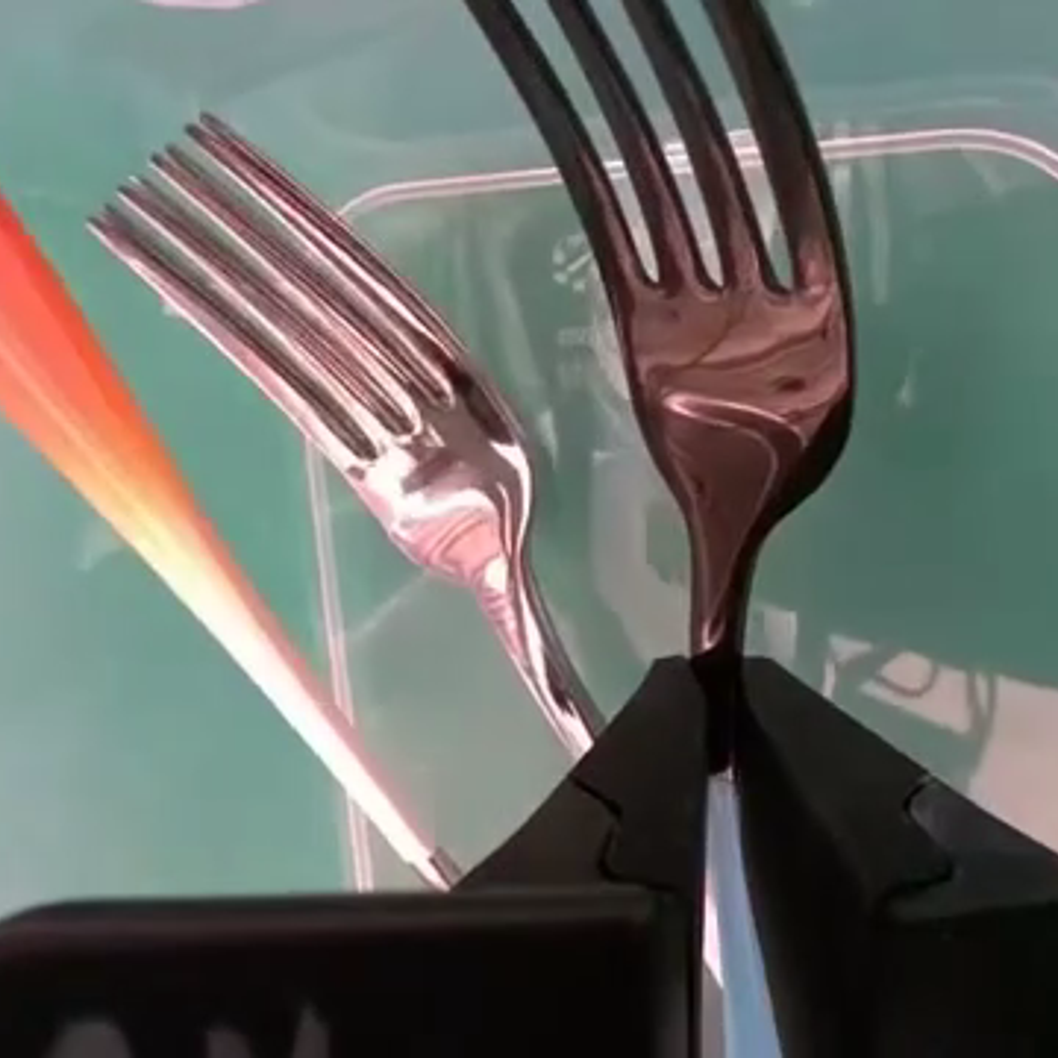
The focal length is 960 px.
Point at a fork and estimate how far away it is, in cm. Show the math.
Position in the image: (730, 336)
Opposite edges: (627, 373), (848, 302)
Apparent span = sqrt((848 - 627)^2 + (373 - 302)^2) = 232 px
Real span: about 2.6 cm
Depth = focal length * real span / apparent span = 960 * 2.6 / 232 = 10.8 cm
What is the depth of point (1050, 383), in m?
0.132
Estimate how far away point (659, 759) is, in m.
0.079
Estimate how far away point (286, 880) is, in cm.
18.6
